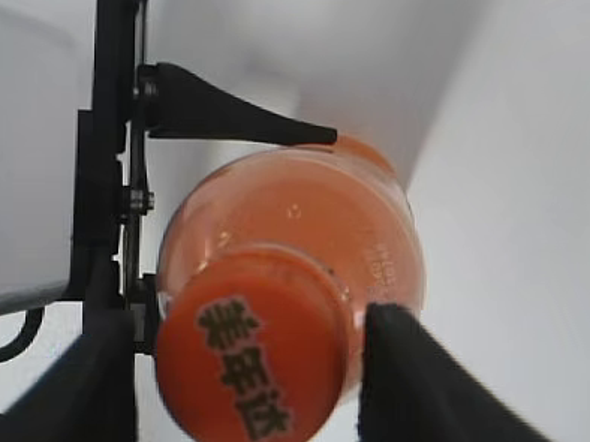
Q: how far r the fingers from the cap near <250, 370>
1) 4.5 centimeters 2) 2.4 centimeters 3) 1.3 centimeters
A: 3
